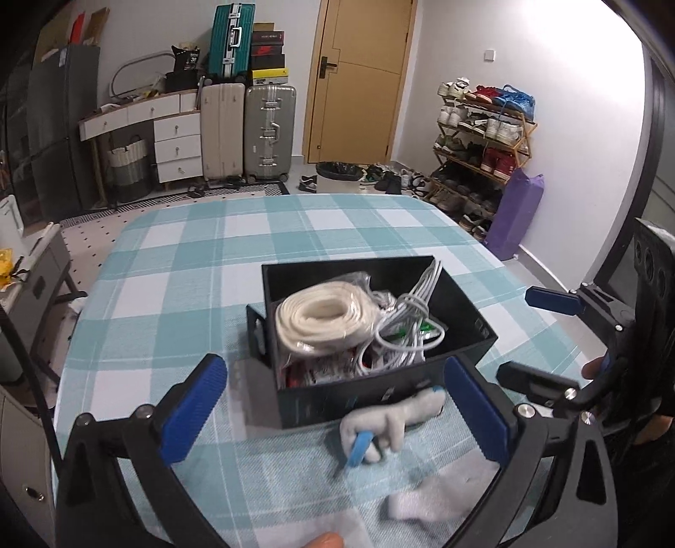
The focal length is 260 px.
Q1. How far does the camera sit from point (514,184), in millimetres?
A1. 1068 mm.

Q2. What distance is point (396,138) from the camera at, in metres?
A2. 2.330 m.

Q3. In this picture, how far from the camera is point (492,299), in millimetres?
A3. 341 mm.

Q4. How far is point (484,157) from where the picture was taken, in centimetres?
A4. 124.2 cm.

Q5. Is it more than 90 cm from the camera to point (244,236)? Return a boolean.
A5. False

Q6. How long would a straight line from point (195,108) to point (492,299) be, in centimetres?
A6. 188.6 cm.

